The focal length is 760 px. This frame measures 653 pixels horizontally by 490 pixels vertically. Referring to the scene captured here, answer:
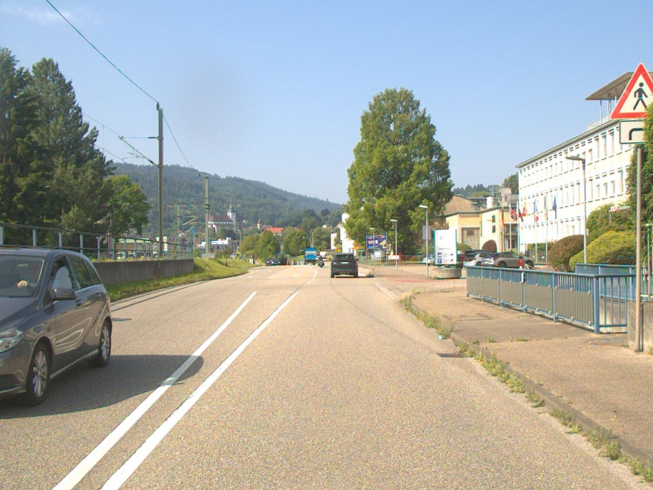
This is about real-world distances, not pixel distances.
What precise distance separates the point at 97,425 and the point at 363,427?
2.47 meters

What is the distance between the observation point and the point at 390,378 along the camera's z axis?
9907mm

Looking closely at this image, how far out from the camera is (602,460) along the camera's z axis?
5924 mm

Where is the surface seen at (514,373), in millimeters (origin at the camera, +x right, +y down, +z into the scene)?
(2376, 1555, 9567)

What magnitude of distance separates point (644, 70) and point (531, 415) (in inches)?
215

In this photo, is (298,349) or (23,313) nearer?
(23,313)

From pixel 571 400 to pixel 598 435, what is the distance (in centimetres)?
145

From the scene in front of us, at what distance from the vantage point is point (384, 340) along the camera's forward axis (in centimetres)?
1454

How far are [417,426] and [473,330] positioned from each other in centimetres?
813

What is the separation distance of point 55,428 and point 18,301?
2074mm

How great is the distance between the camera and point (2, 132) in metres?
69.1

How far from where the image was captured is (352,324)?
58.3 feet

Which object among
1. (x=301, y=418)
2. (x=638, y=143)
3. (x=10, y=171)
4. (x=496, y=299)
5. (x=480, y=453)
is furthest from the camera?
(x=10, y=171)

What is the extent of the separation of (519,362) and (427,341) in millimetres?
3983

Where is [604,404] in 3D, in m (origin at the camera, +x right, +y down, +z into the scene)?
(2.77, 1.52, 7.53)

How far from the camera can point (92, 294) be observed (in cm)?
934

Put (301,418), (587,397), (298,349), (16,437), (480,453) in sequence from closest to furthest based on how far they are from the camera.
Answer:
1. (480,453)
2. (16,437)
3. (301,418)
4. (587,397)
5. (298,349)

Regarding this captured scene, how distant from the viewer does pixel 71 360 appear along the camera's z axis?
874cm

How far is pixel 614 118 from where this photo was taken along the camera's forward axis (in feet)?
35.0

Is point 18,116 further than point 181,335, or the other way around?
point 18,116

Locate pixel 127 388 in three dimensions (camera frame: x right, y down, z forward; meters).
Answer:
(-2.36, 1.62, 9.02)

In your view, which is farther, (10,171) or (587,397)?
(10,171)

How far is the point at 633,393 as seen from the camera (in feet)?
26.4
